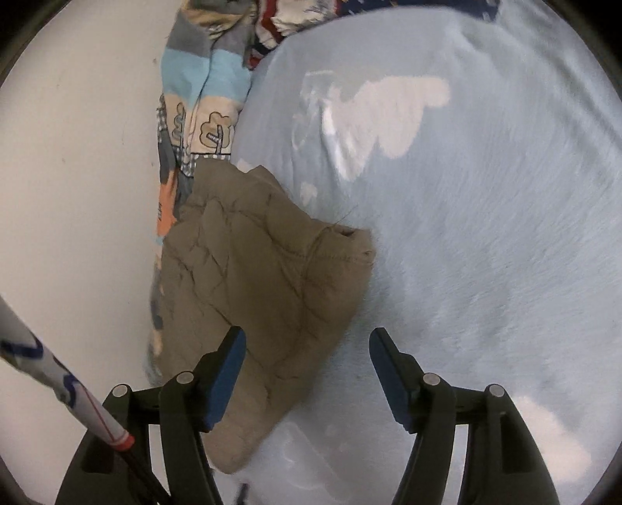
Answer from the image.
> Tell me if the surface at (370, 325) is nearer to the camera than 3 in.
No
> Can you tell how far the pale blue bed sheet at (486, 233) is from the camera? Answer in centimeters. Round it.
10 cm
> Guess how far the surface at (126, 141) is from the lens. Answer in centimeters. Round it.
66 cm
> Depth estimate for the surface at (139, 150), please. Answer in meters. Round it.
0.72 m
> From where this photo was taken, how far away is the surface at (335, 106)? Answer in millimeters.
212 mm
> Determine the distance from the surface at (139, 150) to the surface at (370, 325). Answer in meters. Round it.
1.06 m
